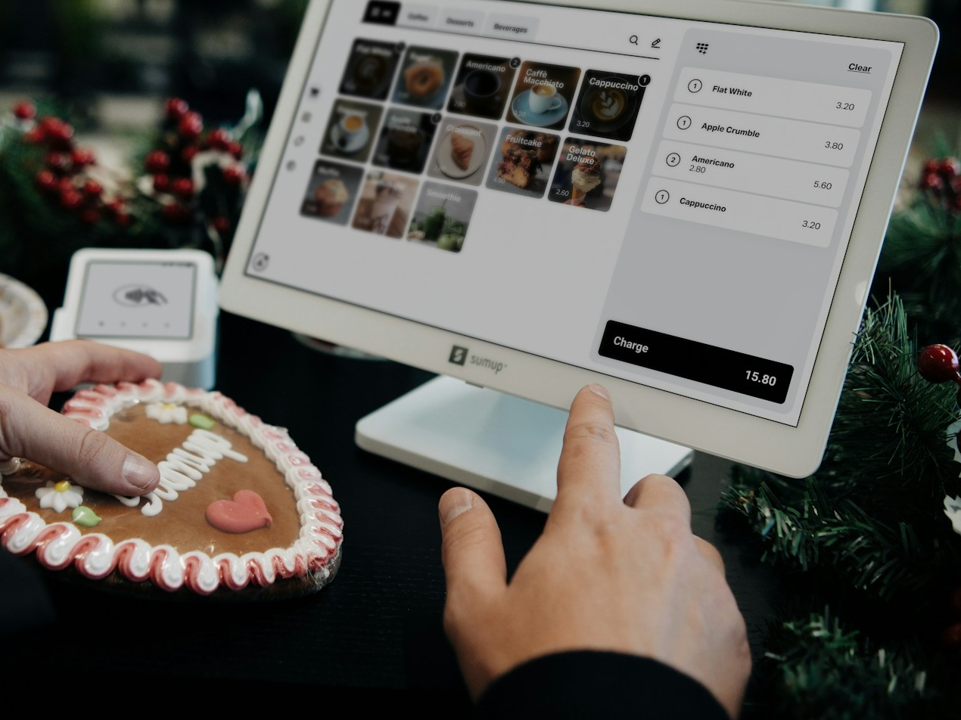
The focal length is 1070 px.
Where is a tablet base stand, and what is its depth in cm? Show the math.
Position in the image: (495, 441)
Endpoints: (359, 421), (684, 467)
Size in pixels = √((684 − 359)² + (467 − 421)²) = 328 px
Actual size ≈ 16.5 cm
Distance from the camera = focal length × actual size ÷ size in pixels = 1070 × 16.5 ÷ 328 = 53.8 cm
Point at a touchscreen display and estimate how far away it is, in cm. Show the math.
Position in the image: (581, 183)
Endpoints: (285, 149), (852, 217)
Size in pixels = √((852 − 285)² + (217 − 149)²) = 571 px
Actual size ≈ 27.2 cm
Distance from the camera = focal length × actual size ÷ size in pixels = 1070 × 27.2 ÷ 571 = 51.0 cm
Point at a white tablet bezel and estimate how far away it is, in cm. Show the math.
Position in the image: (559, 374)
Endpoints: (244, 209), (884, 234)
Size in pixels = √((884 − 244)² + (234 − 209)²) = 640 px
Actual size ≈ 29.3 cm
Distance from the camera = focal length × actual size ÷ size in pixels = 1070 × 29.3 ÷ 640 = 49.0 cm
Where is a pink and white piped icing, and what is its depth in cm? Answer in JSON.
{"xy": [164, 554], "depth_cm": 41.9}
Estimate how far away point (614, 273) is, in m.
0.495
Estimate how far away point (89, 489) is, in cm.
45.0
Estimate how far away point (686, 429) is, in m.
0.471
